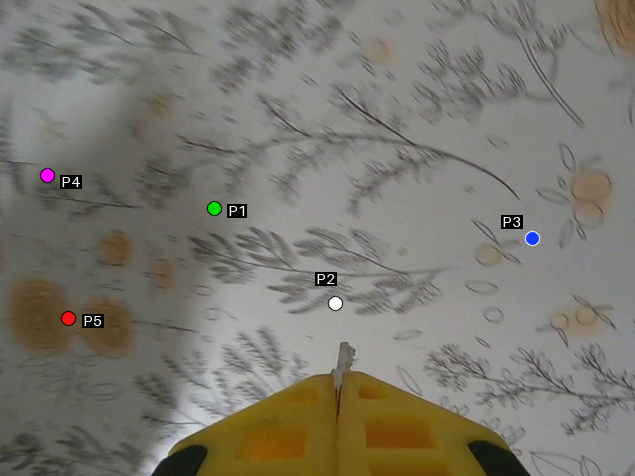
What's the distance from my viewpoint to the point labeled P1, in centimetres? Close to 18.5 cm.
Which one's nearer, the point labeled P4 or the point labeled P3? The point labeled P3 is nearer the lens.
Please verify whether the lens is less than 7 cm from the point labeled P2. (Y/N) N.
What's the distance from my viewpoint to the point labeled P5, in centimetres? 20.9 cm, roughly.
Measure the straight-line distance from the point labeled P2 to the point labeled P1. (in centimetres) I get 6.6 cm.
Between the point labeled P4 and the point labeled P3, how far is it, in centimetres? Around 22.0 cm, point to point.
